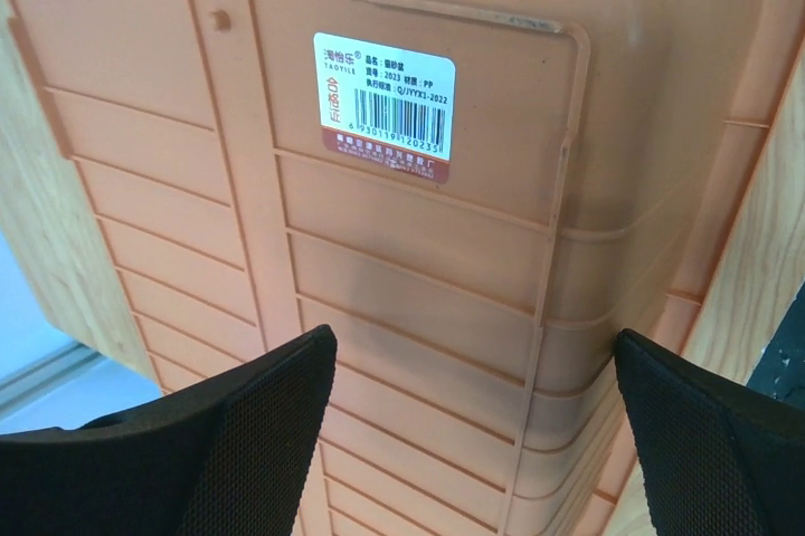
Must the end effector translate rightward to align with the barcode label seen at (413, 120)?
No.
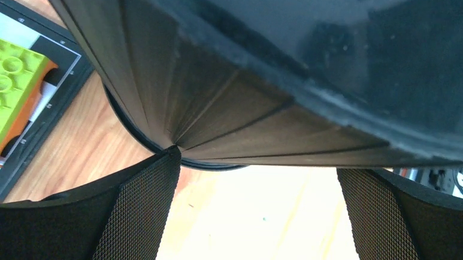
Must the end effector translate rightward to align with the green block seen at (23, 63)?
No.
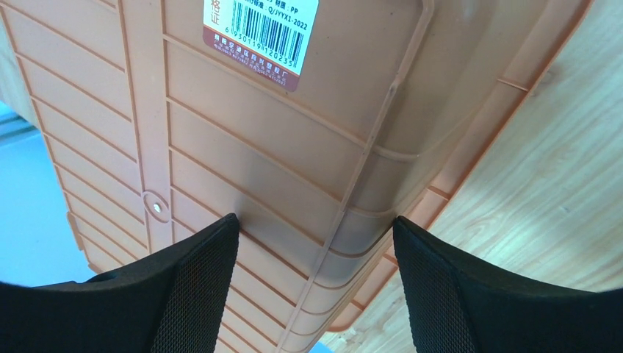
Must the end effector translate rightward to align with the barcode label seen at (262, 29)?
No.
